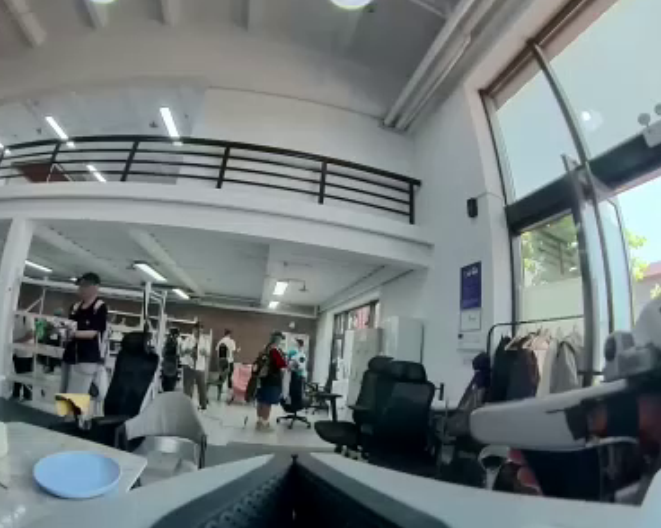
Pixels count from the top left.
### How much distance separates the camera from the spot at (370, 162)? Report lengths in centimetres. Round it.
About 402 cm

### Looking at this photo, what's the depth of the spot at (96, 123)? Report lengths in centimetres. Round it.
About 453 cm

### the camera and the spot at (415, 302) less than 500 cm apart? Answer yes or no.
Yes

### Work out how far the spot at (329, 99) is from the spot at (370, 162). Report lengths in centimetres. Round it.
About 127 cm

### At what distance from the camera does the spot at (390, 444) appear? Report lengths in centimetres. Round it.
About 193 cm

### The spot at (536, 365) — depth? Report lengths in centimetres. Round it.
About 167 cm

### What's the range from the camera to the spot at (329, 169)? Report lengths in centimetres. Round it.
About 373 cm

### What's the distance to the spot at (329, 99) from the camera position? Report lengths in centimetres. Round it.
About 417 cm

